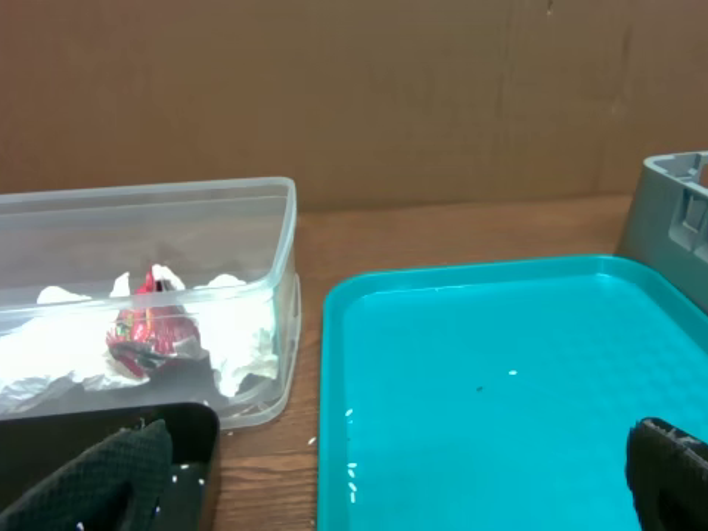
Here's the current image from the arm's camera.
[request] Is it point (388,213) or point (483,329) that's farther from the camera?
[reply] Out of point (388,213) and point (483,329), the one further from the camera is point (388,213).
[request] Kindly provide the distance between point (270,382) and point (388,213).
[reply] The Euclidean distance from point (270,382) to point (388,213) measures 34.2 centimetres.
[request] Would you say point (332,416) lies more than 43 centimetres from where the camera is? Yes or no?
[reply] no
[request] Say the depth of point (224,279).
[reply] From the viewpoint of this photo, point (224,279) is 43.1 centimetres away.
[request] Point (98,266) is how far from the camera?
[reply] Point (98,266) lies at roughly 44.9 centimetres from the camera.
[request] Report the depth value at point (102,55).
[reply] The distance from the camera to point (102,55) is 54.3 centimetres.
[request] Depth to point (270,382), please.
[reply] Relative to the camera, point (270,382) sits at a depth of 31.0 centimetres.
